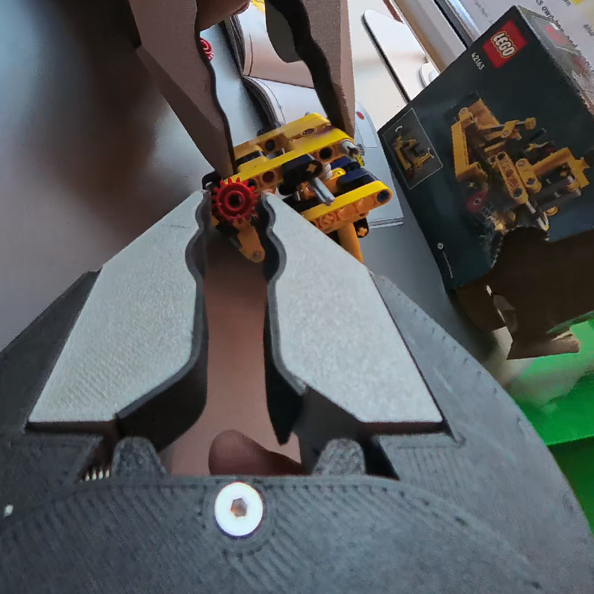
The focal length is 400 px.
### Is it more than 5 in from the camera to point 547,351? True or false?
true

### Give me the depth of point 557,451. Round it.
The camera is separated from point 557,451 by 12 in.

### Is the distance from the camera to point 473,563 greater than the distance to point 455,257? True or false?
false

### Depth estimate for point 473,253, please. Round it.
From the lens, point 473,253 is about 11 in away.

